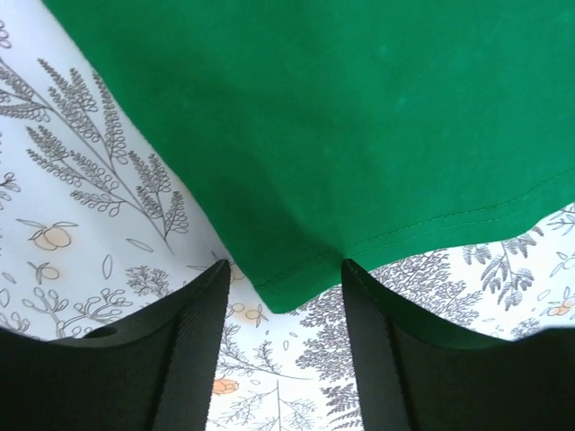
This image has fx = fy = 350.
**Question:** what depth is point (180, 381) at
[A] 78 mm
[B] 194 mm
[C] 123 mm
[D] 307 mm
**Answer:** [A]

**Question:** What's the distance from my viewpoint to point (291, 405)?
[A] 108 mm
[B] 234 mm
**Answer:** [B]

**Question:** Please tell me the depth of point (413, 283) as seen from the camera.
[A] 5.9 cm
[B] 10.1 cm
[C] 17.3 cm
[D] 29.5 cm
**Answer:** [C]

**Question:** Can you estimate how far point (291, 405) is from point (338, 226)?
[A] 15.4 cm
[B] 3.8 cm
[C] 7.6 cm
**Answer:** [A]

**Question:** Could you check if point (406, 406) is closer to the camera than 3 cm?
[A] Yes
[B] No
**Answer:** [B]

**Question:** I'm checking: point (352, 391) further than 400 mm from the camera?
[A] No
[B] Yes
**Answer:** [A]

